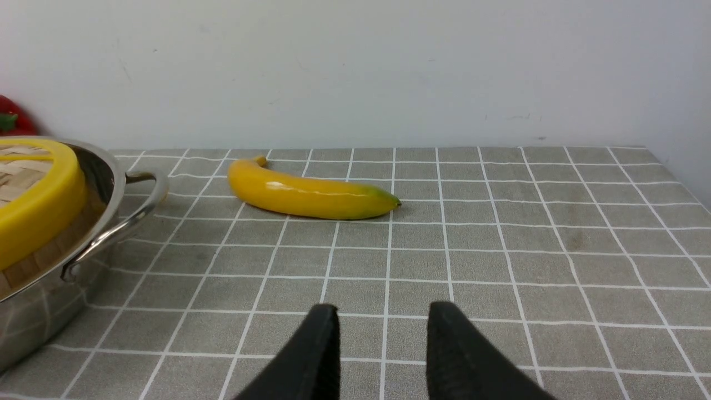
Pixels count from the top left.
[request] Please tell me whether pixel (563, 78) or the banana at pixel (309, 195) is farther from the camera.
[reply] pixel (563, 78)
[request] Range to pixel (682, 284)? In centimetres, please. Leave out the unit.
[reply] 37.0
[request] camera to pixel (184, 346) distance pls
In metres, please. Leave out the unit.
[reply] 0.344
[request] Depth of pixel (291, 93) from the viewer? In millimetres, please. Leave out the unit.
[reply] 564
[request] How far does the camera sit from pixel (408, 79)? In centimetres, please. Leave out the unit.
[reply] 54.9
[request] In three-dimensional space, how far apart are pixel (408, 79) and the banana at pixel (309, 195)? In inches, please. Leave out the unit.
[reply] 7.4
